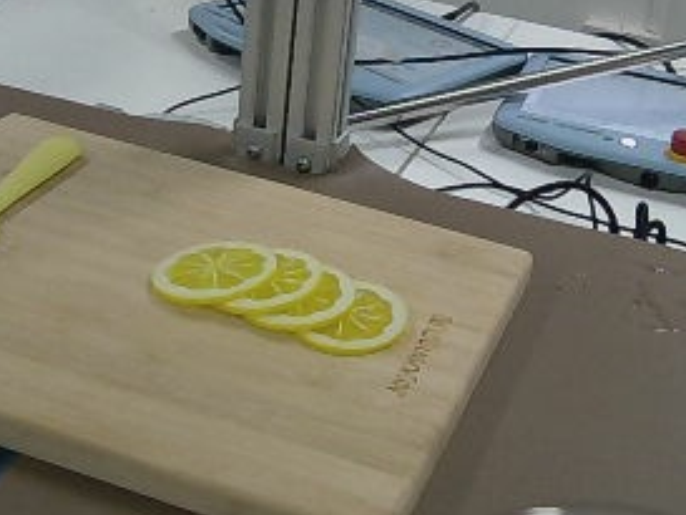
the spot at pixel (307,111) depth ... 0.697 m.
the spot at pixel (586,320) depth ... 0.609 m.
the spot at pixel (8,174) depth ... 0.656 m.
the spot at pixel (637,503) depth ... 0.493 m.
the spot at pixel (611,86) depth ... 1.115 m.
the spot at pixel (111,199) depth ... 0.642 m.
